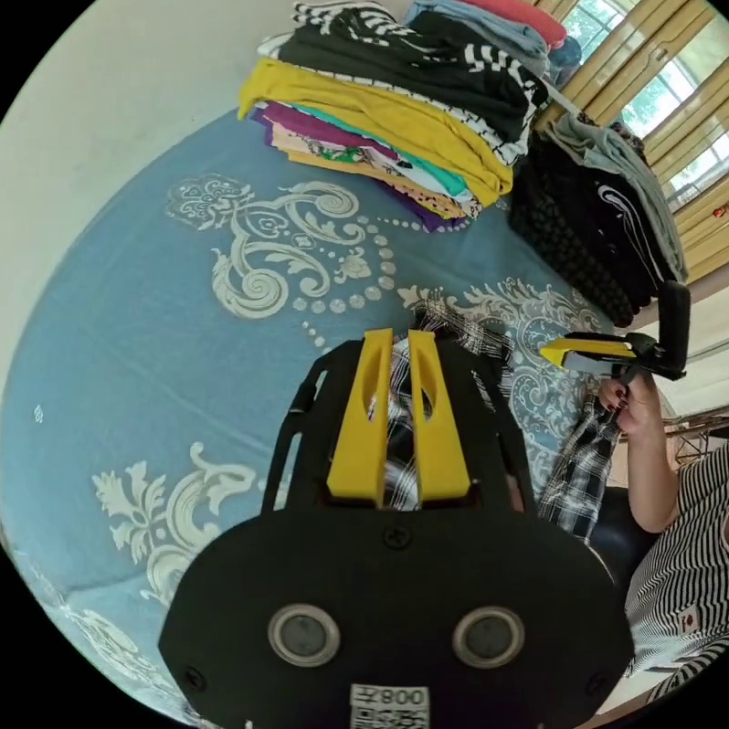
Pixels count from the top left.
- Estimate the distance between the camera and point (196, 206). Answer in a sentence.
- The estimated depth of point (196, 206) from the camera is 0.34 metres.
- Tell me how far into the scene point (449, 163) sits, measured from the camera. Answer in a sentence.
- In this image, the depth of point (449, 163) is roughly 0.27 metres.
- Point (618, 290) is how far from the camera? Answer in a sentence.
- Point (618, 290) is at a depth of 0.43 metres.
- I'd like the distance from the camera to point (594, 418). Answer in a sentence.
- Point (594, 418) is at a depth of 0.40 metres.
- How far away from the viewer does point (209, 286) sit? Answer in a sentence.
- Point (209, 286) is at a depth of 0.33 metres.
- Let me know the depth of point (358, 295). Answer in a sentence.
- The distance between the lens and point (358, 295) is 0.37 metres.
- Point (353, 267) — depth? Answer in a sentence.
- Judging by eye, point (353, 267) is 0.38 metres from the camera.
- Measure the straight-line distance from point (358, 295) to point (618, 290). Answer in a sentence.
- Going straight from point (358, 295) to point (618, 290) covers 0.67 metres.
